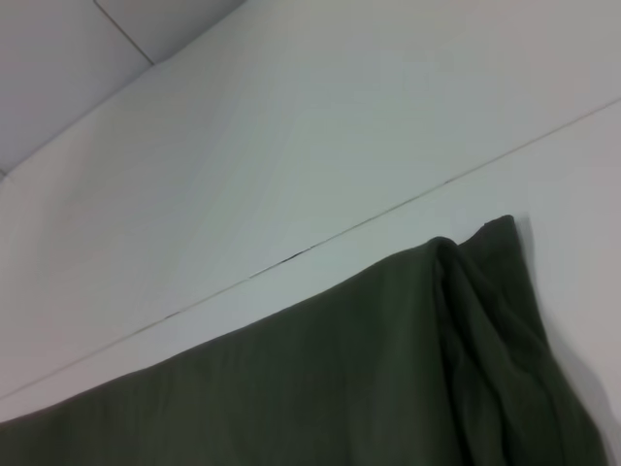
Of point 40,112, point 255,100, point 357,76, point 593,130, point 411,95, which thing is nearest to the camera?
point 593,130

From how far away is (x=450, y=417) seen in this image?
21.8 centimetres

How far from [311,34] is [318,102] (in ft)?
0.495

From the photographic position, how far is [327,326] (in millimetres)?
285

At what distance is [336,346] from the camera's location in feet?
0.906

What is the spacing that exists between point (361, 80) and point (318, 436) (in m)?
0.325

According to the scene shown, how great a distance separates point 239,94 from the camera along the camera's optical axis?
0.650 m

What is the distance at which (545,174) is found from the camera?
0.306 meters

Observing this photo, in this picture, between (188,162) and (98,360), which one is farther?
(188,162)

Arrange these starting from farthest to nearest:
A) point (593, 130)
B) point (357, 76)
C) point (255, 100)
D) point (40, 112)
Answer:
point (40, 112) > point (255, 100) > point (357, 76) > point (593, 130)

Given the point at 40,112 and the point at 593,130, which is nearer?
the point at 593,130

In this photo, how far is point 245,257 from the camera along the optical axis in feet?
1.404

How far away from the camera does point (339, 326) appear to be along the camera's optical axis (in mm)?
278

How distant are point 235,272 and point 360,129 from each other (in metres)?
0.143

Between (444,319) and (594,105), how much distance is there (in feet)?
0.522

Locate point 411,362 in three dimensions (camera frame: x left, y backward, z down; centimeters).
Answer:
(-3.7, -22.9, 4.9)

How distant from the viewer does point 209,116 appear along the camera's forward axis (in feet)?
2.183

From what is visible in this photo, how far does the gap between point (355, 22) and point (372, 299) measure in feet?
1.307

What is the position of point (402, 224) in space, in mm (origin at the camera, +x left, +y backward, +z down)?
(-51, -348, -7)

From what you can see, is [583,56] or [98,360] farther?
[98,360]

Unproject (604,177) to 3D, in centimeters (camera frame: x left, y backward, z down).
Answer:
(-13.7, -28.4, -2.8)

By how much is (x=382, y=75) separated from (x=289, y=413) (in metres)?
0.300

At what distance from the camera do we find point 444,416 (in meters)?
0.217
